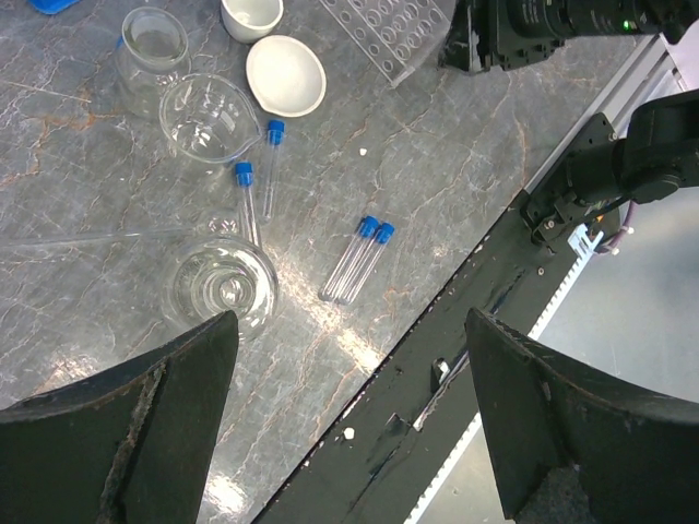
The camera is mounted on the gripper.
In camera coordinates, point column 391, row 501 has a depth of 381 millimeters.
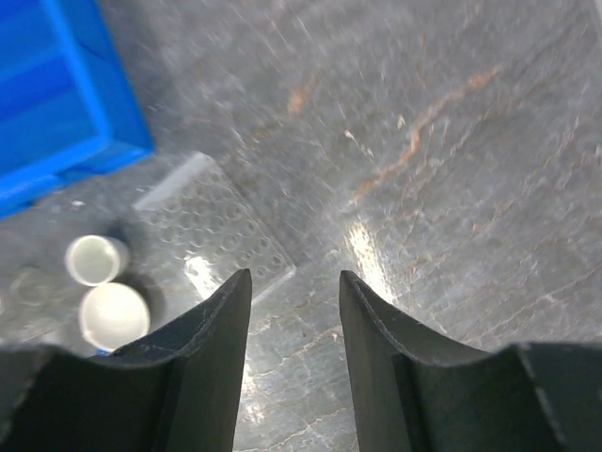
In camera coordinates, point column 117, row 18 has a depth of 341 millimeters.
